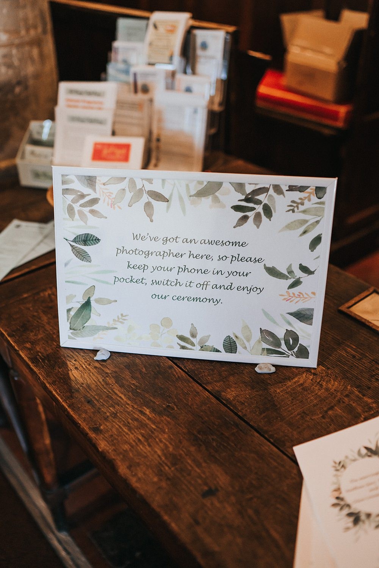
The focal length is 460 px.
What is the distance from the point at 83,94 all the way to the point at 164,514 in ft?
3.82

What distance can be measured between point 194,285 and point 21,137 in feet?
3.76

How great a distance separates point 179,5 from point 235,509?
306 centimetres

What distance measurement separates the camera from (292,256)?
75cm

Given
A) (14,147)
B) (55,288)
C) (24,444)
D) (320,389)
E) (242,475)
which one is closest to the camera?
(242,475)

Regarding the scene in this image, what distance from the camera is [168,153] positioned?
133 centimetres

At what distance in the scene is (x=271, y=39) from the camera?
8.84 ft

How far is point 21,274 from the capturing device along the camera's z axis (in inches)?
41.7

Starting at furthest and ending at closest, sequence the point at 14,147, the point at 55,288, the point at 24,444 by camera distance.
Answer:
the point at 14,147, the point at 24,444, the point at 55,288

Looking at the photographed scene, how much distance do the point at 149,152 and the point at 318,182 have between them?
0.76 meters

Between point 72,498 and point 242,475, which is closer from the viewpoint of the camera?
point 242,475

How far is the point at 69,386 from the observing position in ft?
2.50

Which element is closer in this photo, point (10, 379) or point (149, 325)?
point (149, 325)

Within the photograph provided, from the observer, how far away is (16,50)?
1.49 meters

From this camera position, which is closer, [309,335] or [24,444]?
[309,335]

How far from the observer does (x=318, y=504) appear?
0.61 metres

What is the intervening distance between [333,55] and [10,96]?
4.99 feet

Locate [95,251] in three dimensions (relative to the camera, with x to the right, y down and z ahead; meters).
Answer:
(-0.16, -0.06, 0.78)

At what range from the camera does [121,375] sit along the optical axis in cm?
78

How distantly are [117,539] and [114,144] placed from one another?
1.16m

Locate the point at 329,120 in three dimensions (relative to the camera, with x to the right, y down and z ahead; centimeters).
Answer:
(71, -83, 234)

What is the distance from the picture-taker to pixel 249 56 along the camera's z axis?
263 centimetres

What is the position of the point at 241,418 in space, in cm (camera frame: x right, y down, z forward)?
(8, 21, 72)
